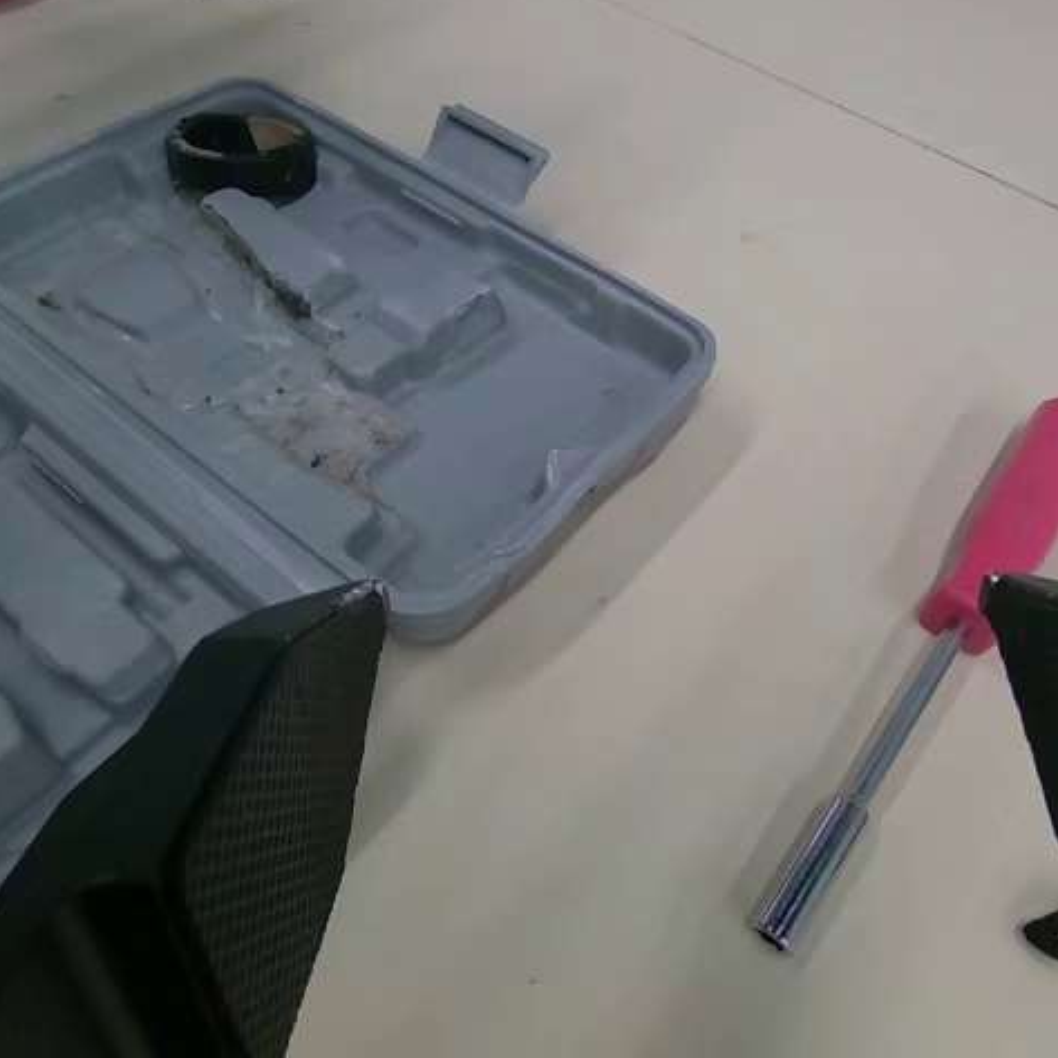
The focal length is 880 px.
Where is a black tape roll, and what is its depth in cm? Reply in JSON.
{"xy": [218, 150], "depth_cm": 29.0}
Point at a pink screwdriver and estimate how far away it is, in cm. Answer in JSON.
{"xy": [1023, 515], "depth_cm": 22.6}
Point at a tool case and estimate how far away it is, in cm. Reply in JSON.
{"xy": [137, 455], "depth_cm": 20.6}
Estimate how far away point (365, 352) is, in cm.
23.9
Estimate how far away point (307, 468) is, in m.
0.209
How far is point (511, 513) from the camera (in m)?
0.218
